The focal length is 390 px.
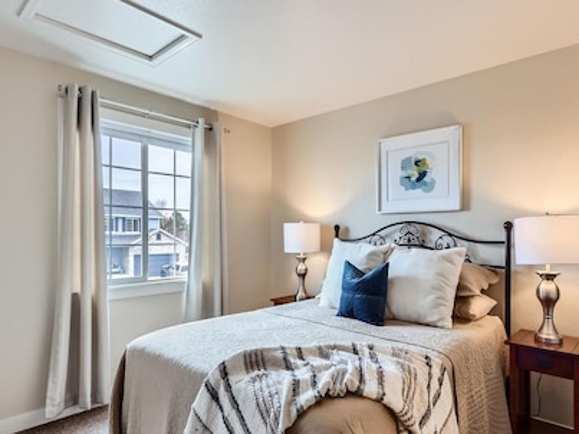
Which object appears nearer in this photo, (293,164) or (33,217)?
(33,217)

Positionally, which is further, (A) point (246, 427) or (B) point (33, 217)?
(B) point (33, 217)

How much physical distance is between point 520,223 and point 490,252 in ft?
1.85

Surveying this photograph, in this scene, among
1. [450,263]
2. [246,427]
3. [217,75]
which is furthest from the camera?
[217,75]

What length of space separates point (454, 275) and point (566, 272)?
2.23 ft

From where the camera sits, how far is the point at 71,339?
2.68 meters

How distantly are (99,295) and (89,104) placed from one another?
1314 mm

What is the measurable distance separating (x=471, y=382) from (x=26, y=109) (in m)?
3.07

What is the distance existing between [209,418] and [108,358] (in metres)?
1.77

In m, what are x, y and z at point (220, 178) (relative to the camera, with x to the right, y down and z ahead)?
(-0.60, -0.33, 3.53)

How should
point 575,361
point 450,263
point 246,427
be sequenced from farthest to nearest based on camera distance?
point 450,263 > point 575,361 > point 246,427

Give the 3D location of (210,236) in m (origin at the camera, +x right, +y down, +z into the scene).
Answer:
(-0.69, 0.18, 3.47)

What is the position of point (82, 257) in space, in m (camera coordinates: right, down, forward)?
(-1.40, 0.29, 2.71)

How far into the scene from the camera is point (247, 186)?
3937mm

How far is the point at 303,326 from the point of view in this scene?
217cm

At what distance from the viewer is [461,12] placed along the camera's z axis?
2.03 m

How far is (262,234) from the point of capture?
13.3 ft

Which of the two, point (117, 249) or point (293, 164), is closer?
point (117, 249)

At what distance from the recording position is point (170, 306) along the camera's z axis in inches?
131

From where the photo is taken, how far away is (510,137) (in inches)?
99.4

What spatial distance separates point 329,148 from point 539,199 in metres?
1.79

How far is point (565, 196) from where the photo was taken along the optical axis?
2.29m

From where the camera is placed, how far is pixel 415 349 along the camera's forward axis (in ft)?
5.62
